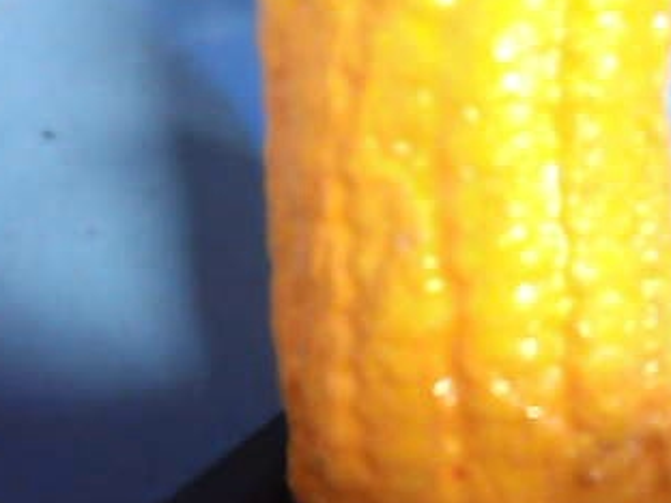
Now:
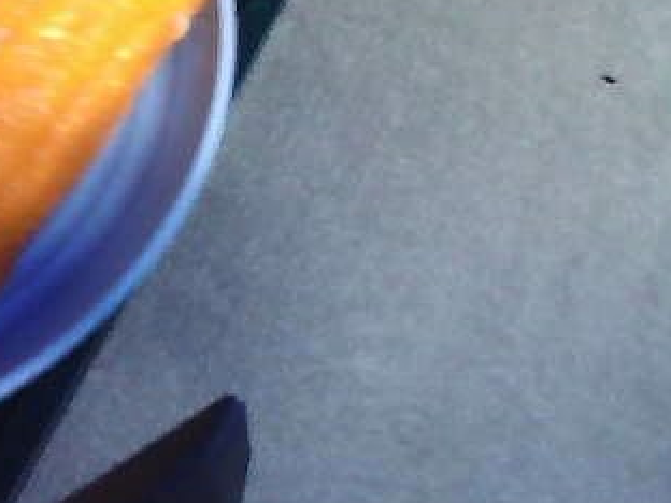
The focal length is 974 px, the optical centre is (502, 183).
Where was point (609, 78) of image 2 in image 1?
out of view
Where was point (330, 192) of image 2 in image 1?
hidden
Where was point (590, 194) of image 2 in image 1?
out of view
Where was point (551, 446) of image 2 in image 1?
hidden
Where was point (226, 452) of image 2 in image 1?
on the gripper
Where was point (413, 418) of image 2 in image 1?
hidden
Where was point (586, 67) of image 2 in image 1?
hidden
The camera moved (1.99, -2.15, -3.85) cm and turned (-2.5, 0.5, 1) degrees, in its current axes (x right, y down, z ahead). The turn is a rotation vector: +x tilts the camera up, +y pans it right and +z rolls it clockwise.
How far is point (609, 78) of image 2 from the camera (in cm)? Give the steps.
Same point in image 1: out of view, so can't triangulate
Depth ~ 35.6 cm
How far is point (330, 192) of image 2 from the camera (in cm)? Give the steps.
Same point in image 1: hidden, so can't triangulate
Depth ~ 30.9 cm
